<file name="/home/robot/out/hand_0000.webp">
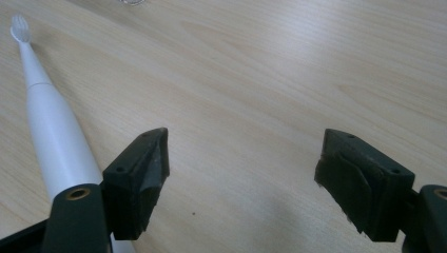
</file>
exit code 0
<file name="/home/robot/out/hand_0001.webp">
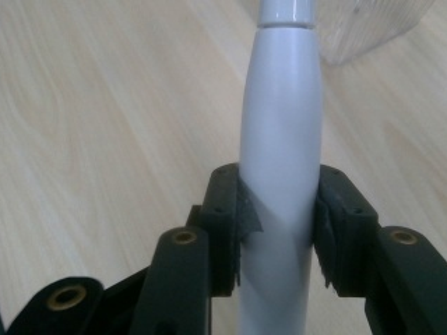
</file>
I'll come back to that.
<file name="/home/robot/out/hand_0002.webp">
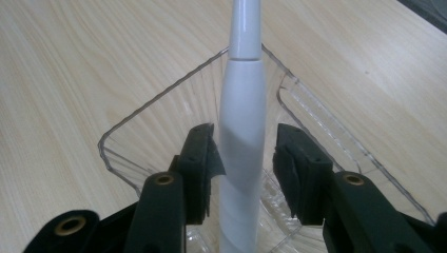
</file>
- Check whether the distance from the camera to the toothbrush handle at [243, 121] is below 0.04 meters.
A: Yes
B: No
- B
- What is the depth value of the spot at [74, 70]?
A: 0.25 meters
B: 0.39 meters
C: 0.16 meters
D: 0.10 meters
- A
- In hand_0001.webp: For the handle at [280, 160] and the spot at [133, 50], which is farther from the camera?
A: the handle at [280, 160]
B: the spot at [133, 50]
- B
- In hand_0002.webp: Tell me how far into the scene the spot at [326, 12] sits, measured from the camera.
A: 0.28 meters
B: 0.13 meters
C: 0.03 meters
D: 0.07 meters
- A
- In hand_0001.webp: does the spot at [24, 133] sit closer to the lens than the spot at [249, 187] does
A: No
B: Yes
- A
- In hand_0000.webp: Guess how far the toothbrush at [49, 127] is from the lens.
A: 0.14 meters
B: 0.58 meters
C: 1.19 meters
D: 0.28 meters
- A
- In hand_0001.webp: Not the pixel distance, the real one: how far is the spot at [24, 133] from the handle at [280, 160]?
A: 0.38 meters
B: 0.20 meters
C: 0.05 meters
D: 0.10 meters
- B
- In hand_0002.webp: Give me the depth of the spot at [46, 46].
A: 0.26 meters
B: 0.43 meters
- A
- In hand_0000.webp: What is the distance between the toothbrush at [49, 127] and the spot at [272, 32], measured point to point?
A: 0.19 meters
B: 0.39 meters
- A
